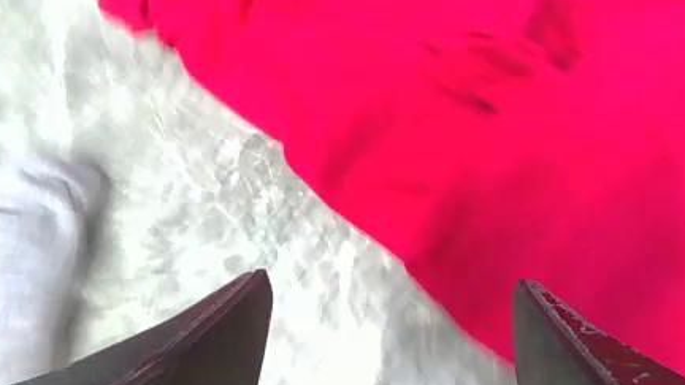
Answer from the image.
Prompt: Along the gripper's pointing direction, how far is the fingertip plane from the cloth at (546, 68)? Round it. Reply in plain English.
Response: Close to 14 centimetres.

Prompt: Lateral offset, tool tip to the cloth at (546, 68)? Round it. Reply in plain English.
Response: Estimate: 6 centimetres right.

